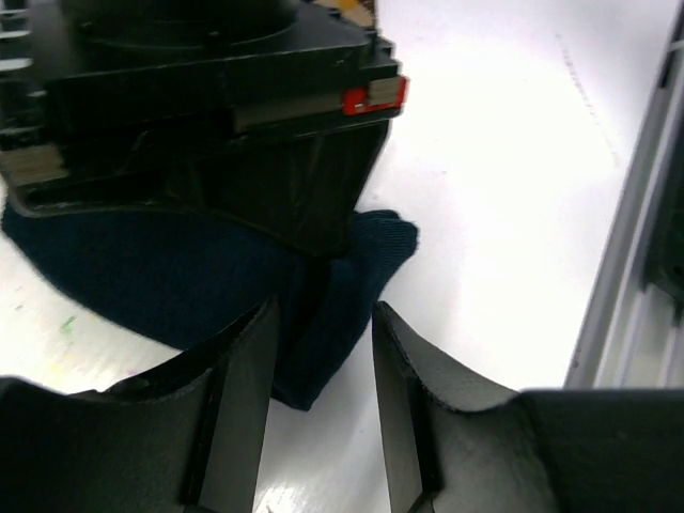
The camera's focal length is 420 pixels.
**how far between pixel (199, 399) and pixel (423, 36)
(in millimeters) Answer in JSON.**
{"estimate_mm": 247}

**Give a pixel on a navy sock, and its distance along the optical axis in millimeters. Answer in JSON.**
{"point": [160, 278], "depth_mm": 170}

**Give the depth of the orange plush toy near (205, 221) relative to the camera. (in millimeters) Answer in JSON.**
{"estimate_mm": null}

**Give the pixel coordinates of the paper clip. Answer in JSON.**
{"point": null}

